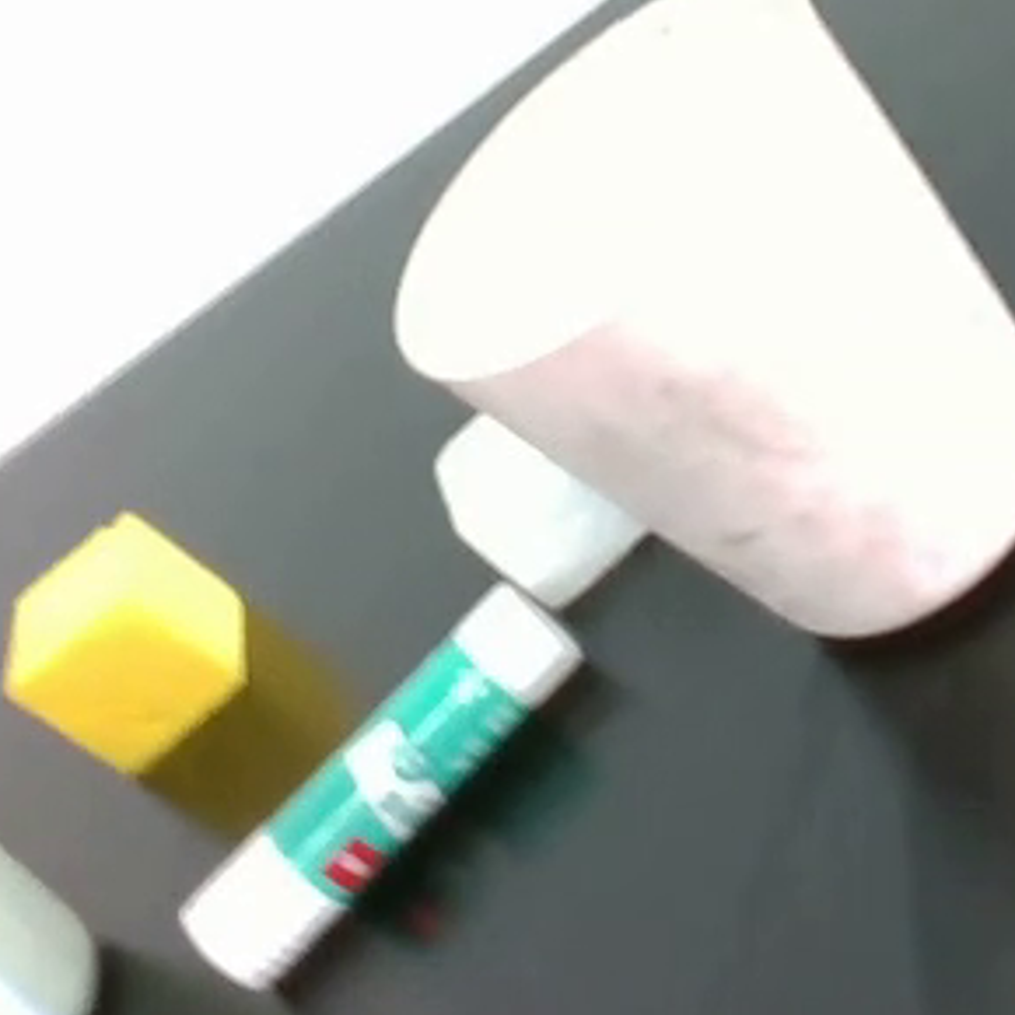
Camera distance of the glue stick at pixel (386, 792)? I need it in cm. Approximately 34.2 centimeters.
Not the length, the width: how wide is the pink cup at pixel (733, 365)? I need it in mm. Approximately 60 millimeters.
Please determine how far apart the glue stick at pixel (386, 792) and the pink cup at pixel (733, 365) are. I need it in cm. Approximately 12.4 centimeters.
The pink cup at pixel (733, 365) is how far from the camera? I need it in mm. Approximately 254 millimeters.
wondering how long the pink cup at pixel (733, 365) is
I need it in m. Approximately 0.096 meters.
